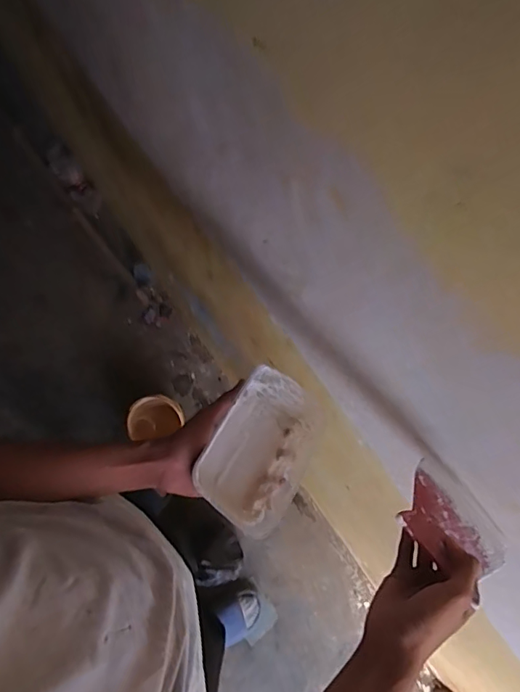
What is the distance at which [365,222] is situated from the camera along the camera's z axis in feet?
1.406

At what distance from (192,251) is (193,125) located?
447 millimetres

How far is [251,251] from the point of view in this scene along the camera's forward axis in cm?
71.7

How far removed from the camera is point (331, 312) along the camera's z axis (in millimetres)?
602

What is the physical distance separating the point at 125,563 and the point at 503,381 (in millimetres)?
370

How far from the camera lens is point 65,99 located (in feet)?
5.135

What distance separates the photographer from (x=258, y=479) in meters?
0.574

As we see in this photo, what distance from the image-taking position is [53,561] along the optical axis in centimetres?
38.1

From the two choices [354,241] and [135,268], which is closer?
[354,241]

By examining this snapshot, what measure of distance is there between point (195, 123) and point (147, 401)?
2.967 feet

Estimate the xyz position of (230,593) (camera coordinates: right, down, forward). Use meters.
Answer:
(-0.083, 0.700, 1.354)

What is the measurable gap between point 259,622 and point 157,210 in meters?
1.128

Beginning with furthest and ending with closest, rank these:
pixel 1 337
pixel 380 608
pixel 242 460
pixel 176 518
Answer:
pixel 1 337, pixel 176 518, pixel 242 460, pixel 380 608

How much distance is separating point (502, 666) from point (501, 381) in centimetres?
76.4

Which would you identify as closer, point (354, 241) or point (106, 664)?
point (106, 664)

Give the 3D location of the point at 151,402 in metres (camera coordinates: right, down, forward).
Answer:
(-0.314, 0.163, 1.386)

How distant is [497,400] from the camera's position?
405 millimetres

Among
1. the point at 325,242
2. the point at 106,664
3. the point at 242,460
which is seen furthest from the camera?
the point at 242,460

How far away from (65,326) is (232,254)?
37.52 inches

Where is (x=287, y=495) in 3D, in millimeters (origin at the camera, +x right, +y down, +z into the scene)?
(32, 172, 552)

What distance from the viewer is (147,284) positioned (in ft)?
5.293

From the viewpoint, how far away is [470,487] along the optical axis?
530 millimetres

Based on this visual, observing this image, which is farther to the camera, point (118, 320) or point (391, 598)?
point (118, 320)
